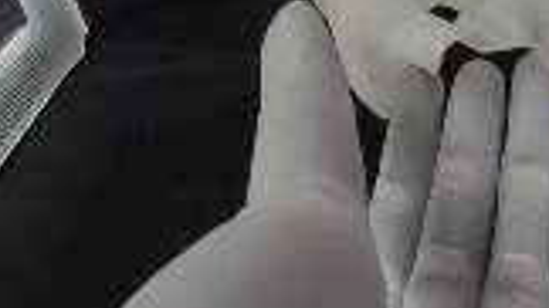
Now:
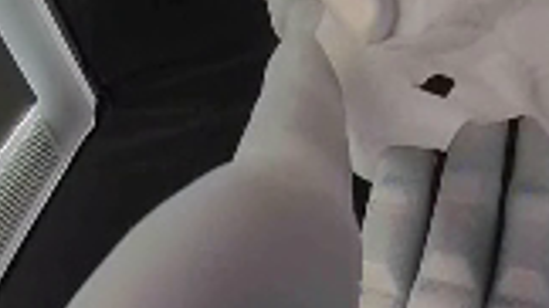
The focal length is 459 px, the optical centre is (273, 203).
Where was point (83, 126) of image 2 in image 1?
[72, 54]
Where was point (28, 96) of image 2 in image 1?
[19, 17]
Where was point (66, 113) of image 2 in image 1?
[56, 38]
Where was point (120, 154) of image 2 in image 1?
[107, 85]
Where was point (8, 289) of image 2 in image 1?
out of view
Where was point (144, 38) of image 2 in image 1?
out of view
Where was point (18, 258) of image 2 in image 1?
out of view
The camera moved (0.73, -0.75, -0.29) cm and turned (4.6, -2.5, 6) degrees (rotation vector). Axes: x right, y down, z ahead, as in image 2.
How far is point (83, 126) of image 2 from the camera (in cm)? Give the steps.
Match in image 1: (72, 54)
Lens distortion: too large to triangulate
Depth ≈ 152.8 cm
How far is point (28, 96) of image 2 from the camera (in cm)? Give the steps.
Match in image 1: (19, 17)
Lens distortion: too large to triangulate
Depth ≈ 134.6 cm
